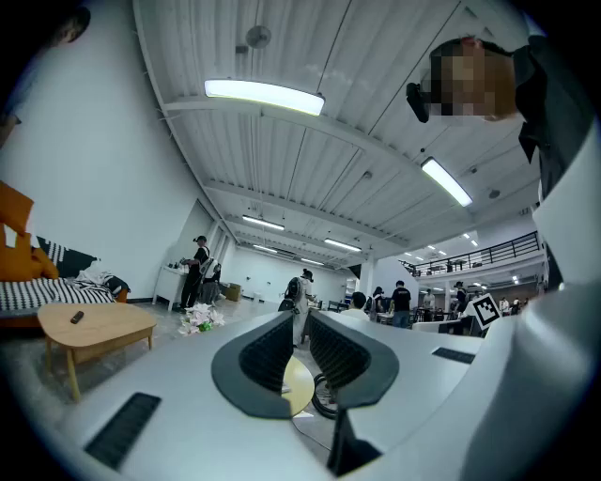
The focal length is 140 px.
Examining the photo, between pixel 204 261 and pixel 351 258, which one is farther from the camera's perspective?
pixel 351 258

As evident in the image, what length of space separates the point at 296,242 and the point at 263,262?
4.573ft

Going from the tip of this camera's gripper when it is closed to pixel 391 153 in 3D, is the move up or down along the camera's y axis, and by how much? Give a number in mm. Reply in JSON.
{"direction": "up", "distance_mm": 1135}

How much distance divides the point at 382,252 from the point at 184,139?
19.413ft

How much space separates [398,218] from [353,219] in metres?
1.038

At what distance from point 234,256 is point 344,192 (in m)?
4.292

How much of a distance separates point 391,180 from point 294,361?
2.565 m

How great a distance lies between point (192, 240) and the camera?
3277 millimetres

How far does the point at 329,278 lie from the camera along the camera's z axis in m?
5.318

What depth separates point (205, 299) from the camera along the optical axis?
346.6cm

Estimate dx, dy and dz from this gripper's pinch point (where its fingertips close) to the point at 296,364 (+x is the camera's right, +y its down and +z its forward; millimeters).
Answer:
(-19, 563, 486)

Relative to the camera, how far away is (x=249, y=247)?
5142 mm

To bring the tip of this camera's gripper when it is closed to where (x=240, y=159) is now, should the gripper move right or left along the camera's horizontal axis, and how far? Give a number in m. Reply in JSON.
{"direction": "left", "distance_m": 1.009}

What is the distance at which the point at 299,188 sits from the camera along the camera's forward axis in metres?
2.677

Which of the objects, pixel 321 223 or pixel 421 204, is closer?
pixel 421 204

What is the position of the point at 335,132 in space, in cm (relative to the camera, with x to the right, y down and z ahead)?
(41.4, -122.4, 132.6)

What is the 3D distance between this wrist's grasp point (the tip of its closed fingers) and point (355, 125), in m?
1.976

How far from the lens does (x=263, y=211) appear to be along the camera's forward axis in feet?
12.778

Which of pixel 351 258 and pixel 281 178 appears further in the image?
pixel 351 258

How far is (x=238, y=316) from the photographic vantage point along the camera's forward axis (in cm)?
332.1

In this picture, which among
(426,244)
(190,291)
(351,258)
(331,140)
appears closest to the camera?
(331,140)

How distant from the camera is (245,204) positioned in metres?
3.644

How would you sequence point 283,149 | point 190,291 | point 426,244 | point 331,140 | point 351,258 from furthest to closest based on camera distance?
point 351,258
point 426,244
point 190,291
point 283,149
point 331,140

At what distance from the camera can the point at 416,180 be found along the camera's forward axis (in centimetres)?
175.4

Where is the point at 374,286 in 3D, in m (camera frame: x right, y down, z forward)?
(2.670, 1.525, 4.567)

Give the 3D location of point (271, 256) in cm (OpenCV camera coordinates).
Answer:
(-98.1, 48.6, 518.9)

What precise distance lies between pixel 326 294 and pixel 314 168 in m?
4.405
